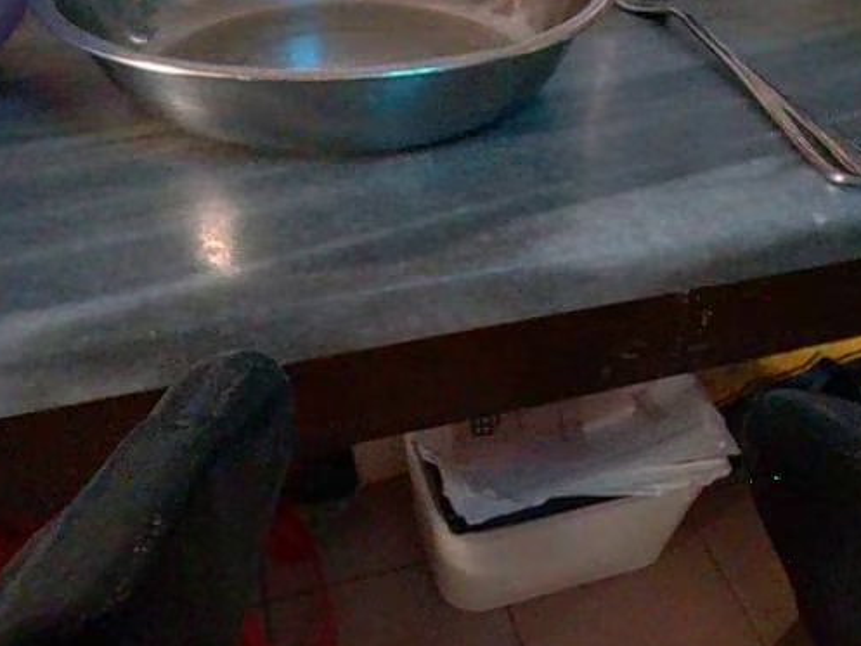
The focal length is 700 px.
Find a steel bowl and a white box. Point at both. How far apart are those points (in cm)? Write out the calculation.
Steel bowl: at (352, 47), depth ~ 22.9 cm
White box: at (494, 567), depth ~ 74.0 cm
Gap across the image ~ 32.9 cm
Depth gap = 74.0 - 22.9 = 51.1 cm
Straight-line distance = sqrt(gap across the image**2 + depth gap**2) = sqrt(32.9**2 + 51.1**2) = 60.8 cm
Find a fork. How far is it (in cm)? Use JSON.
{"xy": [841, 160], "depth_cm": 19.2}
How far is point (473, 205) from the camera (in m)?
0.171
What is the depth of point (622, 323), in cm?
18.1
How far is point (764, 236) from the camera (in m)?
0.176
